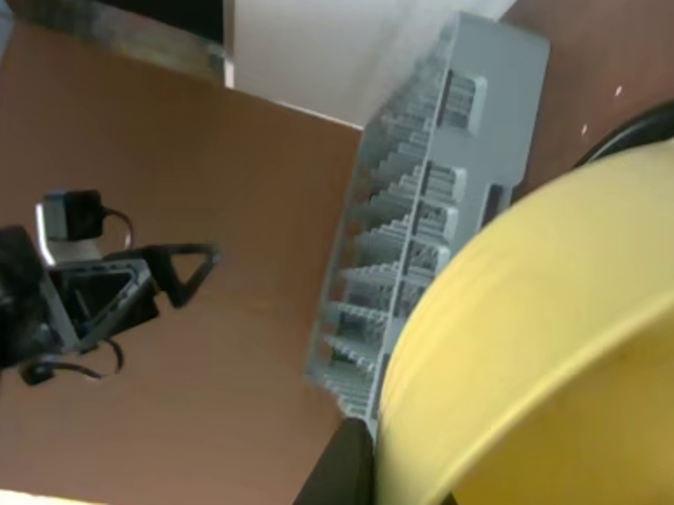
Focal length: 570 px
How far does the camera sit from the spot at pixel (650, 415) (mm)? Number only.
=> 122
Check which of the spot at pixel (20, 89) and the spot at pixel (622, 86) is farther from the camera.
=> spot at pixel (20, 89)
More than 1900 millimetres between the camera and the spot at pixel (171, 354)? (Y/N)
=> N
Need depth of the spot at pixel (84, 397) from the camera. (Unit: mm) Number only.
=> 1054
